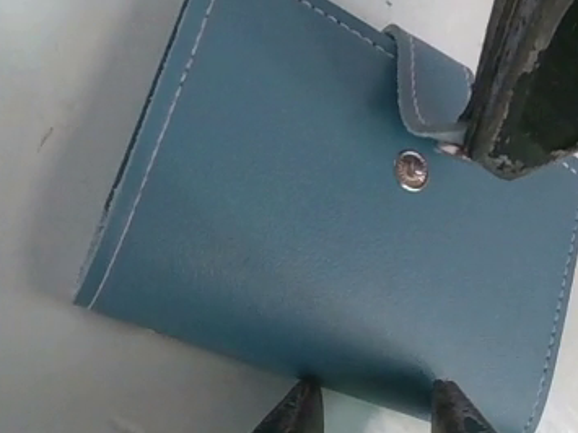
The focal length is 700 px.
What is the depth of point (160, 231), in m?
0.124
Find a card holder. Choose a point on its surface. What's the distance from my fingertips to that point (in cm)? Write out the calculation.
Where the fingertips would meet: pixel (375, 395), depth ≈ 14.9 cm
Card holder: pixel (376, 288), depth ≈ 14.4 cm
Ahead = object depth − fingertip depth = 14.4 − 14.9 = -0.5 cm
Right of the fingertips ≈ 0.0 cm
Down from the fingertips ≈ -2.2 cm
Straight-line distance = √(ahead² + right² + down²) = √((-0.5)² + 0.0² + (-2.2)²) = 2.3 cm
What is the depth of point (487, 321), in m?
0.158
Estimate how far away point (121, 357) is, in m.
0.135
